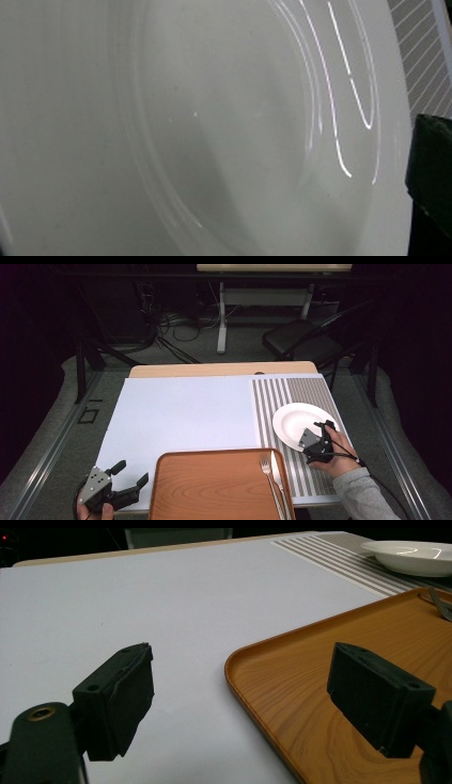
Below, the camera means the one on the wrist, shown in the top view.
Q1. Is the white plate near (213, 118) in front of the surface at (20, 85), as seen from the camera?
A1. Nope.

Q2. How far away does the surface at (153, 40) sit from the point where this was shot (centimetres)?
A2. 12.5 cm.

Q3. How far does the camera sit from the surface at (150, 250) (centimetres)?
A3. 10.4 cm.

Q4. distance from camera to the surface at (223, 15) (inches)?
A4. 5.8 in.

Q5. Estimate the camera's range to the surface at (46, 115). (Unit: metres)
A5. 0.081 m.

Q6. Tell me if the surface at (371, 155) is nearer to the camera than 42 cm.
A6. Yep.

